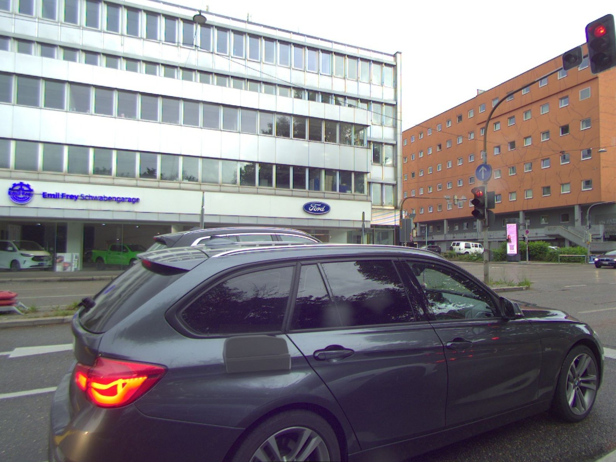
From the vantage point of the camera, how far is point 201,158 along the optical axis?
26536 mm

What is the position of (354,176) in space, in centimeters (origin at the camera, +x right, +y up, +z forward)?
(355, 395, 2877)

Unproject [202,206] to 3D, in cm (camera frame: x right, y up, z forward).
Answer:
(-675, 152, 2428)

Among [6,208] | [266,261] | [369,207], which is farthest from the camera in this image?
[369,207]

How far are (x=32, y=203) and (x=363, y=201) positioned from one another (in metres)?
21.0

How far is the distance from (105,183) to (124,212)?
1938 millimetres

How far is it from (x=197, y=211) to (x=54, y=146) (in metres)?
9.16

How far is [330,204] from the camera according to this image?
90.7ft

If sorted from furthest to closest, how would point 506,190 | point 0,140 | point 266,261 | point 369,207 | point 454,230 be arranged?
point 454,230 > point 506,190 > point 369,207 > point 0,140 > point 266,261

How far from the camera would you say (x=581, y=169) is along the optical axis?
51011 mm

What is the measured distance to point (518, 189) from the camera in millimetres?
59732

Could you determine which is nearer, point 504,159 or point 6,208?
point 6,208

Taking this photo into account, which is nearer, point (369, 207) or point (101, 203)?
point (101, 203)

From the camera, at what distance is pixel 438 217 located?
260 ft

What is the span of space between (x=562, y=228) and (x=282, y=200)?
43.1 m

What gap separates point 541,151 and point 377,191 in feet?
120

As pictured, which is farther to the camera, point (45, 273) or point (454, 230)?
point (454, 230)

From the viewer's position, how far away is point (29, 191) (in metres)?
20.7

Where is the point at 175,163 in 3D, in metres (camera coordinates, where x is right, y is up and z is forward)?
(-9.15, 4.51, 26.21)

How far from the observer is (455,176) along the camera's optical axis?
72.3 m

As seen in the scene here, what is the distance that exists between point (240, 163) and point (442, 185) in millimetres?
56541

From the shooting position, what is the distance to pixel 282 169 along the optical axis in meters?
28.3

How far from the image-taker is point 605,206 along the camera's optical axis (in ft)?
168
